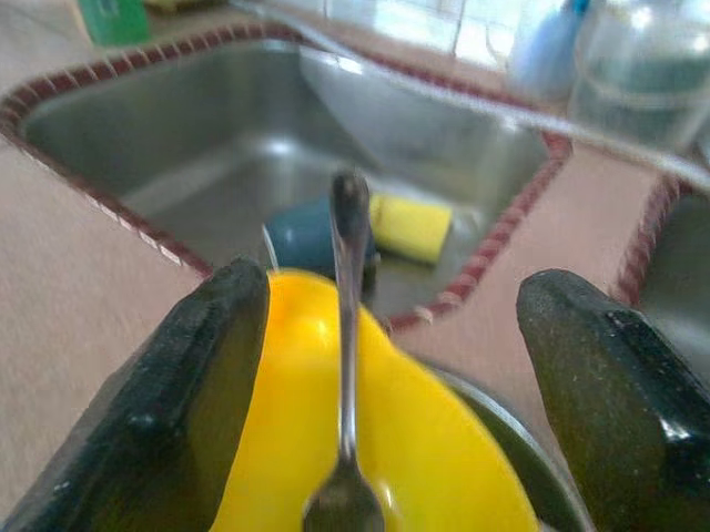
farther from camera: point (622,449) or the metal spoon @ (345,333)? the metal spoon @ (345,333)
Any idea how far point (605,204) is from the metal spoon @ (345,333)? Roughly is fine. ~26 centimeters
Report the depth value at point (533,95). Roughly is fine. ~43 centimeters
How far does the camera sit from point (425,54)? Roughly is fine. ~52 centimeters
